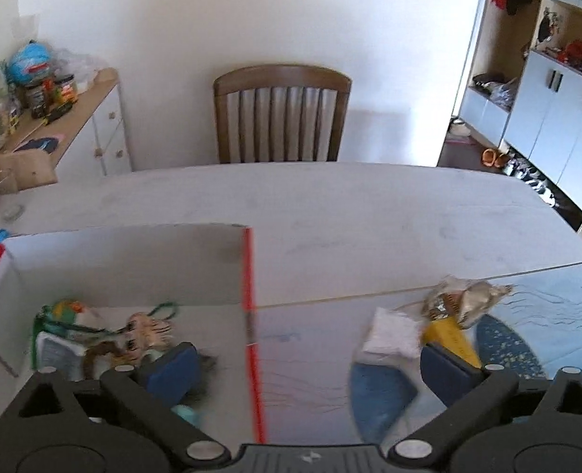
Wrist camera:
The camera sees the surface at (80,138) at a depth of 71 centimeters.
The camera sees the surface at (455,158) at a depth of 243 centimeters.
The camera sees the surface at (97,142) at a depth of 83 centimeters.
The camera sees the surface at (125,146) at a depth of 111 centimeters.
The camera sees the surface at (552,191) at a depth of 202 centimeters.
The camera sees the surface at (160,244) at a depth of 32 centimeters.
